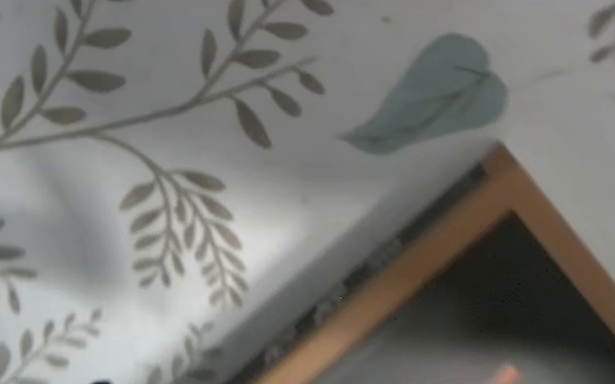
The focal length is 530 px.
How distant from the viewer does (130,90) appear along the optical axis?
106 mm

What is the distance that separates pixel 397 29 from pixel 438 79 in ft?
0.04

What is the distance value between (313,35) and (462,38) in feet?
0.09

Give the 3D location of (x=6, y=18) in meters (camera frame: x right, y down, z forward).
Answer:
(-0.057, -0.032, 0.106)

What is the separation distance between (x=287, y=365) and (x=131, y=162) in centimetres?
4.8

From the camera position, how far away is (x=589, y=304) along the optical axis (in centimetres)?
9.2

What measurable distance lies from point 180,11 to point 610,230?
3.64 inches

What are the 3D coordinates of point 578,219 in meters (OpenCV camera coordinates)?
(0.054, 0.005, 0.100)

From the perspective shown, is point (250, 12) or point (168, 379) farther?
point (168, 379)

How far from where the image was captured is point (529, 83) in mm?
93

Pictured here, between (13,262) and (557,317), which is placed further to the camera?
(13,262)

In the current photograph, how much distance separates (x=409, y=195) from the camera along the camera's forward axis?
0.10 metres

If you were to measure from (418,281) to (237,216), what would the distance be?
0.04m

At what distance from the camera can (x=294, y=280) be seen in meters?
0.11

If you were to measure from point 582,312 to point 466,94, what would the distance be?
4.2cm

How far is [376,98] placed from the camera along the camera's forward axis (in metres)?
0.10

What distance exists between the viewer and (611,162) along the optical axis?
9.6cm

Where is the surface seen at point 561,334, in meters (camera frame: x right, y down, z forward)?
(0.045, 0.023, 0.093)

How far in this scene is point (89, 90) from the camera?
0.353ft

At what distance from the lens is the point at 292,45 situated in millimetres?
98

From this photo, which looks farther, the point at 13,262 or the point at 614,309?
the point at 13,262
